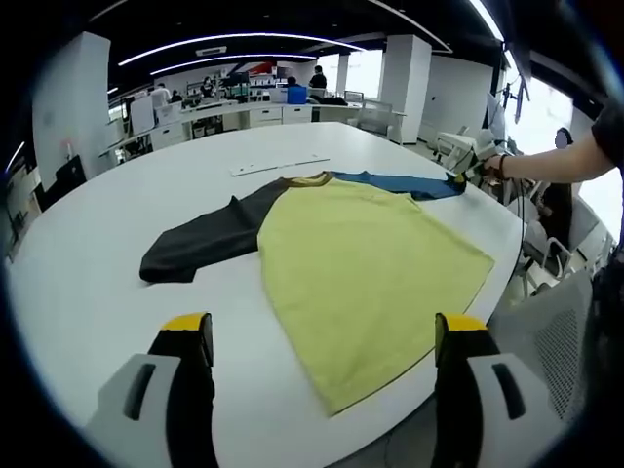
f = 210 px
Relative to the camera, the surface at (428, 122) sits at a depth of 152.7 in.
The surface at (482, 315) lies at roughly 8.4 in from the camera.
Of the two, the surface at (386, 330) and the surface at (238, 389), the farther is the surface at (386, 330).
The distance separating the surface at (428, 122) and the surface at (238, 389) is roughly 208.3 in.
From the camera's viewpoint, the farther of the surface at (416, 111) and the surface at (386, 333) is the surface at (416, 111).
